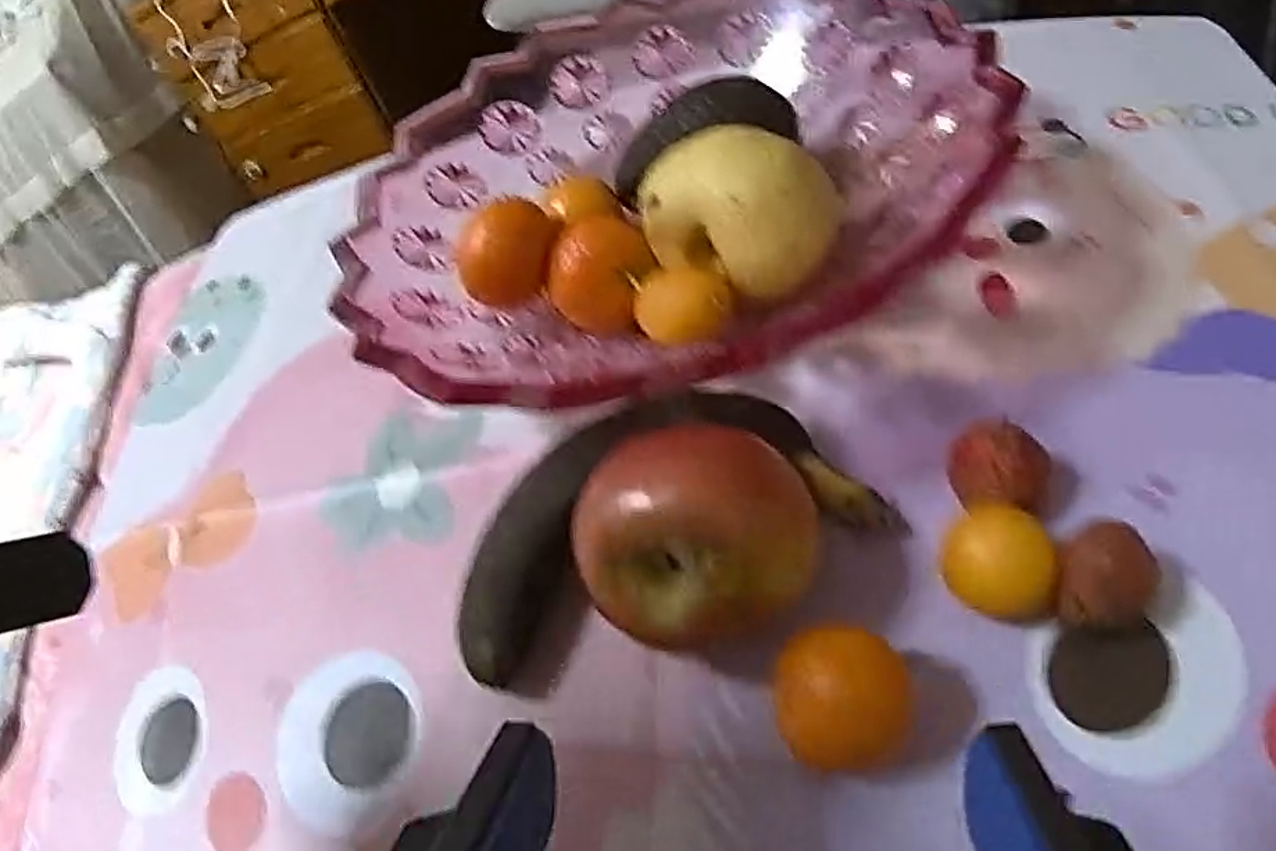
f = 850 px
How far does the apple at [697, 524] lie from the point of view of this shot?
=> About 219 millimeters from the camera.
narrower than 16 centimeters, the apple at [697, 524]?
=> Yes.
